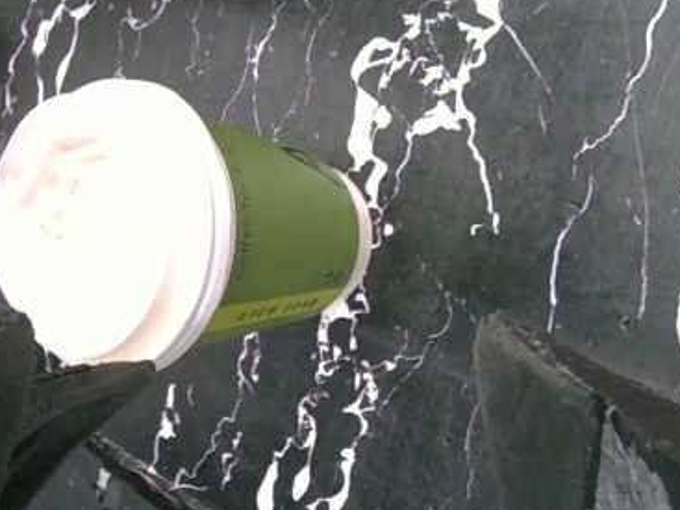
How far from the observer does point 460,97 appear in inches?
11.61

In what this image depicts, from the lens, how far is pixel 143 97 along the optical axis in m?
0.231

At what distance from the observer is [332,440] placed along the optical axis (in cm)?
32.4

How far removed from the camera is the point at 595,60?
0.881 feet

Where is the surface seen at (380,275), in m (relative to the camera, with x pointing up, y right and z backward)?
(-0.008, 0.015, -0.313)

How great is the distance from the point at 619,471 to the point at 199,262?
0.145 m

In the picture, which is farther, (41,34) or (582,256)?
(41,34)

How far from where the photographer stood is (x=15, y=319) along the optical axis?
14.4 cm

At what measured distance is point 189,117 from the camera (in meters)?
0.227

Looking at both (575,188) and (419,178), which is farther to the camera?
(419,178)

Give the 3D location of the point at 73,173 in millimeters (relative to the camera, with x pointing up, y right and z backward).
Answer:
(24, -80, -234)

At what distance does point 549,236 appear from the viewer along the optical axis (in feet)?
0.907

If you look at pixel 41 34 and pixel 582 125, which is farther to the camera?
pixel 41 34

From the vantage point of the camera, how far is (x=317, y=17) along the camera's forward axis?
0.330 metres

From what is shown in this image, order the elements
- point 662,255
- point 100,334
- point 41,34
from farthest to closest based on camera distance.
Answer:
point 41,34
point 662,255
point 100,334

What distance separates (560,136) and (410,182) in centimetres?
5.8

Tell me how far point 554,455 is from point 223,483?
268mm

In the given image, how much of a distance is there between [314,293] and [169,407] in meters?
0.126

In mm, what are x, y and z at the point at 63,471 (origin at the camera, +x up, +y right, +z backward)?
(-115, -147, -421)

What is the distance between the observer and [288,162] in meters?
0.270

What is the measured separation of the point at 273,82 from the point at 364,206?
7.3cm

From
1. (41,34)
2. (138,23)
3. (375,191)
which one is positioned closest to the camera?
(375,191)

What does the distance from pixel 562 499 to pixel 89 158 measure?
0.172m
